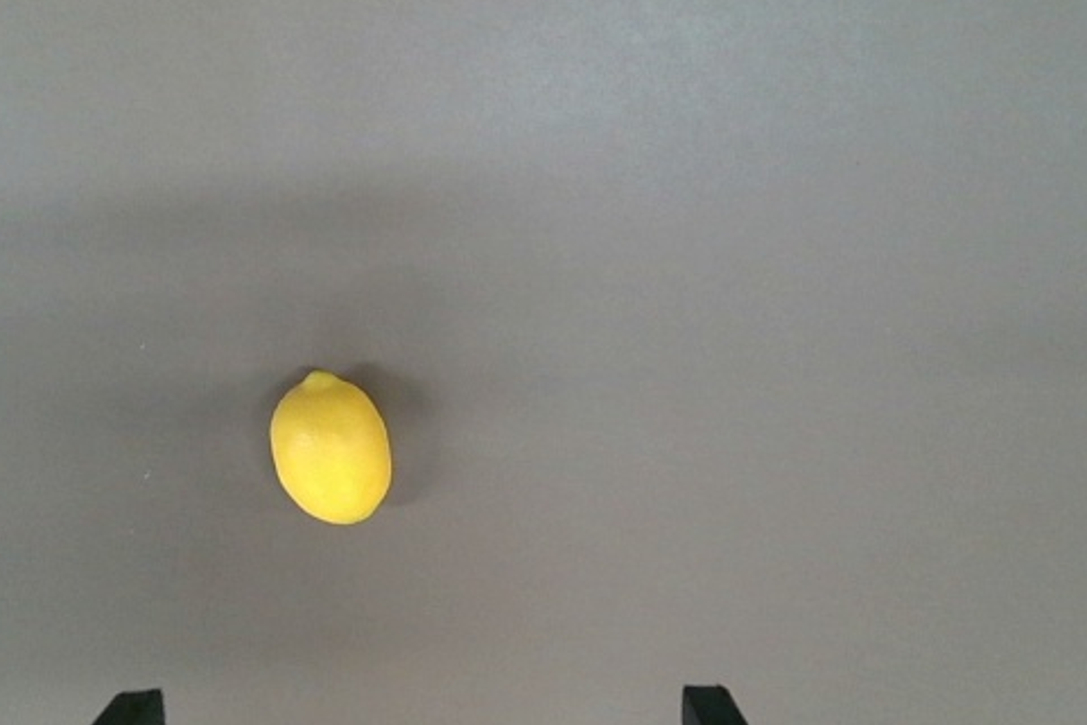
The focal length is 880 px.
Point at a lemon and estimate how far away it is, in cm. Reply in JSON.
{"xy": [328, 432], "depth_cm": 48.5}
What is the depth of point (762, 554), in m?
0.567
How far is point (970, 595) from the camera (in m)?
0.577
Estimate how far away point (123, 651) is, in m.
0.580
